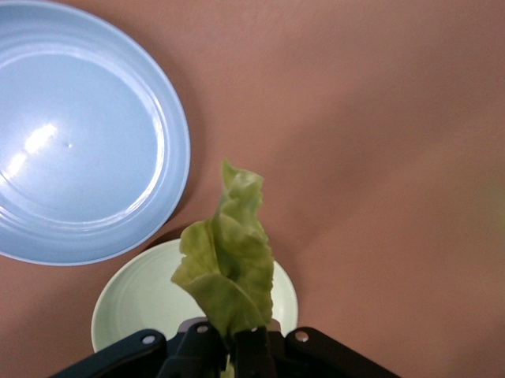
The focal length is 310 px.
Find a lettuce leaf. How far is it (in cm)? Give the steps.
Pixel: (225, 271)
Opposite edges: (220, 334), (226, 160)
Span in the image = √((226 − 220)² + (334 − 160)²) = 174 px
True span ≈ 7.1 cm
Distance = focal length × true span / span in the image = 310 × 7.1 / 174 = 12.6 cm
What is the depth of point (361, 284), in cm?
34.9
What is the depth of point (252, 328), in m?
0.116
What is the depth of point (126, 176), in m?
0.258
